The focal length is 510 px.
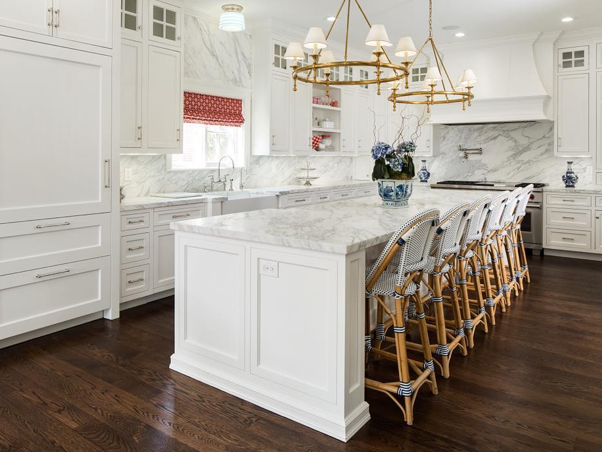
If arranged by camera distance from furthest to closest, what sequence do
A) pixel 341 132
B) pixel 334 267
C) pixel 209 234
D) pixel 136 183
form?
1. pixel 341 132
2. pixel 136 183
3. pixel 209 234
4. pixel 334 267

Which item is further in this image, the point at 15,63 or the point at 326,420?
the point at 15,63

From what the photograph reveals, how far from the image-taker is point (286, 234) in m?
2.44

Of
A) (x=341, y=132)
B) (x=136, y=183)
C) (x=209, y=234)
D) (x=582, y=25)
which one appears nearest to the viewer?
(x=209, y=234)

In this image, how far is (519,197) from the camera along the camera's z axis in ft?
14.3

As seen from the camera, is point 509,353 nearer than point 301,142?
Yes

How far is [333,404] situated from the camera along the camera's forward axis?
228 cm

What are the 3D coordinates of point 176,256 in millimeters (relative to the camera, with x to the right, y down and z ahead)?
(-715, 176, 2939)

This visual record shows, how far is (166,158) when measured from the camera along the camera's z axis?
5.02m

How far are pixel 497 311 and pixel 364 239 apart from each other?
7.43 feet

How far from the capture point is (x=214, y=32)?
17.7ft

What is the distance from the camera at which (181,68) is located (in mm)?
4710

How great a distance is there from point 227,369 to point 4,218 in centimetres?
169

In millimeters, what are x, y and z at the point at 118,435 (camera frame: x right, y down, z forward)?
(-797, 913, 2243)

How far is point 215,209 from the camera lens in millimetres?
4688

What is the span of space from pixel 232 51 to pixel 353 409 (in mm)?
4398

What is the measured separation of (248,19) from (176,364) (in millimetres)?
4098

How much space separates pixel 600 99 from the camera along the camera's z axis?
6123mm

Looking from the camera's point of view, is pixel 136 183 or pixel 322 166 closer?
pixel 136 183

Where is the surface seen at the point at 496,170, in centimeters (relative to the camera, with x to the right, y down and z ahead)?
(274, -77, 715)

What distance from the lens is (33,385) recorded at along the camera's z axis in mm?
2726

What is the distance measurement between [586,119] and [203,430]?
19.6ft

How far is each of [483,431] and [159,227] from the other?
2.99 m
